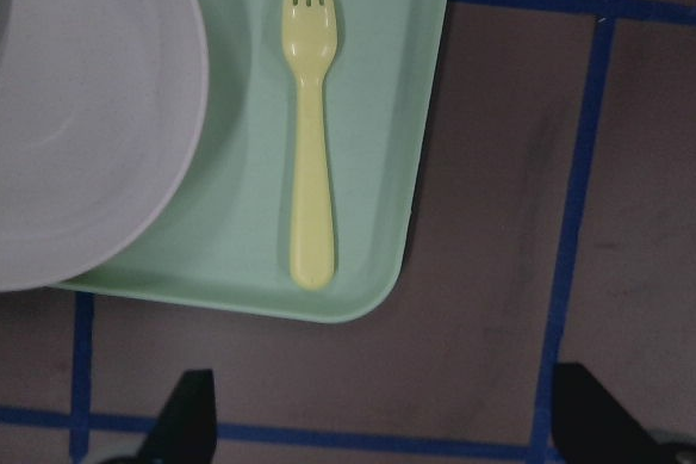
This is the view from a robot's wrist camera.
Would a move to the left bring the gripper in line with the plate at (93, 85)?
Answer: Yes
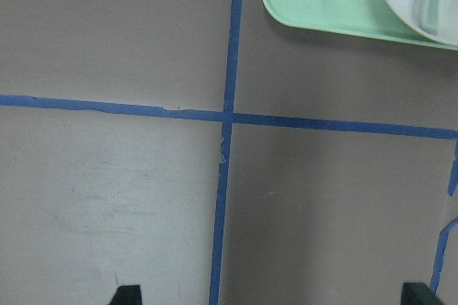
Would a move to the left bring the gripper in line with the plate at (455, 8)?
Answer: No
